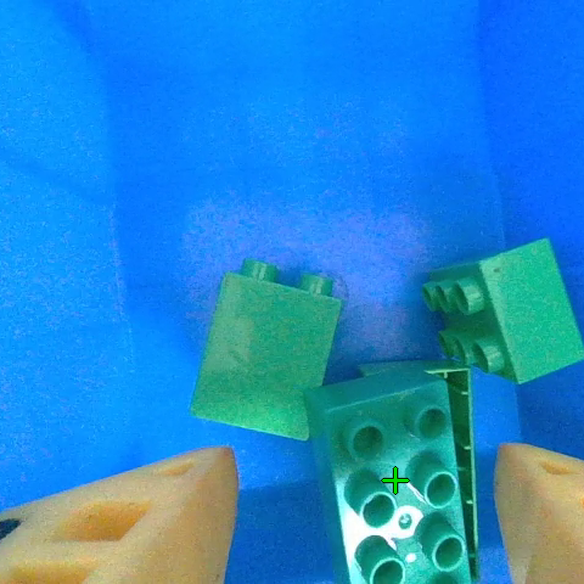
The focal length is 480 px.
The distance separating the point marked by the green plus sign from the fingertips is one inch.
